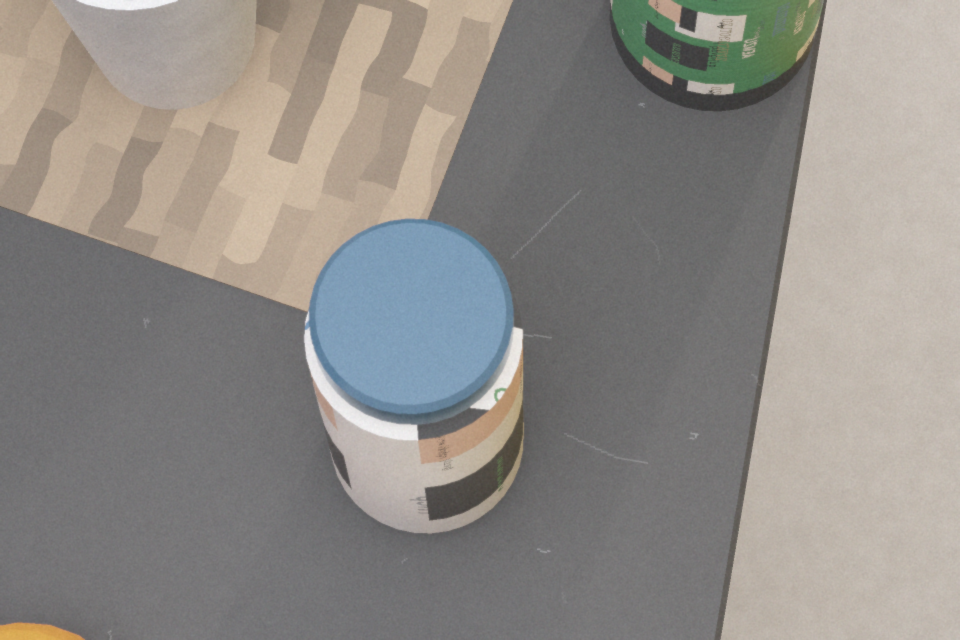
range offset pixel (314, 264) behind the jar @ (418, 374) (centimetres) = 15.3
camera-to-pixel (158, 104) distance (centimetres) = 94.7
pixel (300, 360) distance from lens (centimetres) = 92.7
pixel (40, 306) camera range (centimetres) = 93.3
pixel (483, 280) distance from lens (centimetres) = 79.0
lens-to-pixel (195, 31) distance (centimetres) = 88.0
pixel (56, 217) range from camera (centimetres) = 94.1
